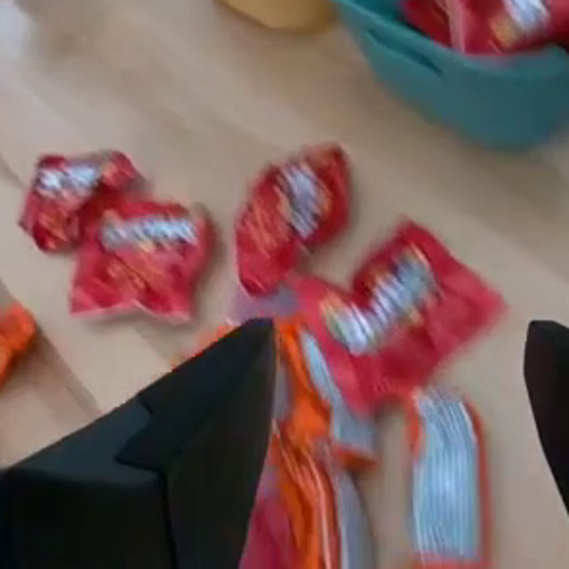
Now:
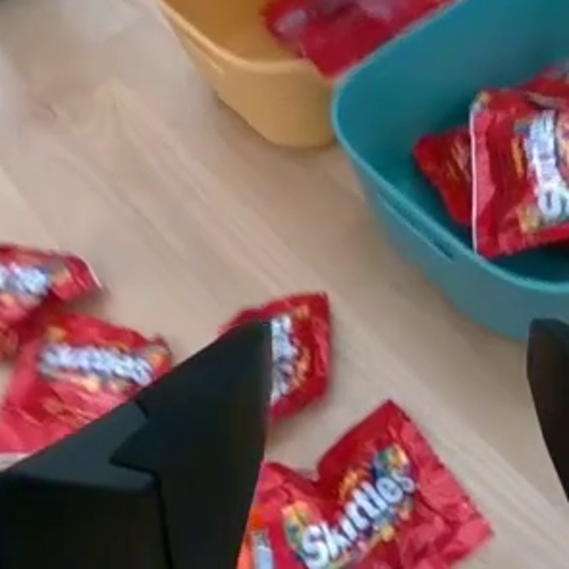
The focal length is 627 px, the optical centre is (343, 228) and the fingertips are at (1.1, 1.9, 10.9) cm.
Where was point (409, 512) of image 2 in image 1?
[434, 303]
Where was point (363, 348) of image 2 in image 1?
[375, 178]
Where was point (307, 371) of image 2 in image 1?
[332, 206]
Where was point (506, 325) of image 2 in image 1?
[499, 131]
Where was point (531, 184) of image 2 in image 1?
[503, 0]
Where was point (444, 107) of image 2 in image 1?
out of view
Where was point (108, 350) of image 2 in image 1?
[157, 218]
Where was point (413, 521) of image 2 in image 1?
[440, 309]
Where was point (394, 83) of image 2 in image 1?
out of view
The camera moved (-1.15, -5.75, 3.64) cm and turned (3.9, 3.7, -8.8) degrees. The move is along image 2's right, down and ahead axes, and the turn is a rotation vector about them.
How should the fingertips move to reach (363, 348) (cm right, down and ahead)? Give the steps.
Same point in image 1: (375, 178)
Lens distortion: small
With the camera's turn undone = (375, 178) rotated by (-3.9, -3.7, 8.8) degrees = (339, 223)
Disparity in y = 223 - 348 = -125 px
Pixels from centre = 223 - 228 = -5 px
Depth = (focal length × move down - pixels from centre × move ahead) / disparity = (627 × (-5.75) - (-5) × 3.64) / (-125) = (-3605.25 - (-18.2)) / (-125) = -3587.05 / (-125) = 28.7 cm
Right of the camera = (x - centre x) × depth / focal length = (363 - 343) × 28.7 / 627 = 0.9 cm
Down from the camera = (y - centre y) × depth / focal length = (348 - 228) × 28.7 / 627 = 5.5 cm
From the fingertips = (right, down, depth) - fingertips = (0.9, 5.5, 28.7) - (1.1, 1.9, 10.9) = (-0.2, 3.6, 17.8) cm
Would the fingertips close on that exact spot? no
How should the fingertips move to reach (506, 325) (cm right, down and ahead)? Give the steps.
Same point in image 1: (499, 131)
Lens distortion: small
With the camera's turn undone = (499, 131) rotated by (-3.9, -3.7, 8.8) degrees = (465, 197)
Disparity in y = 197 - 325 = -128 px
Pixels from centre = 197 - 228 = -31 px
Depth = (focal length × move down - pixels from centre × move ahead) / disparity = (627 × (-5.75) - (-31) × 3.64) / (-128) = (-3605.25 - (-112.84)) / (-128) = -3492.41 / (-128) = 27.3 cm
Right of the camera = (x - centre x) × depth / focal length = (506 - 343) × 27.3 / 627 = 7.1 cm
Down from the camera = (y - centre y) × depth / focal length = (325 - 228) × 27.3 / 627 = 4.2 cm
From the fingertips = (right, down, depth) - fingertips = (7.1, 4.2, 27.3) - (1.1, 1.9, 10.9) = (6.0, 2.3, 16.4) cm
Would the fingertips close on that exact spot? no
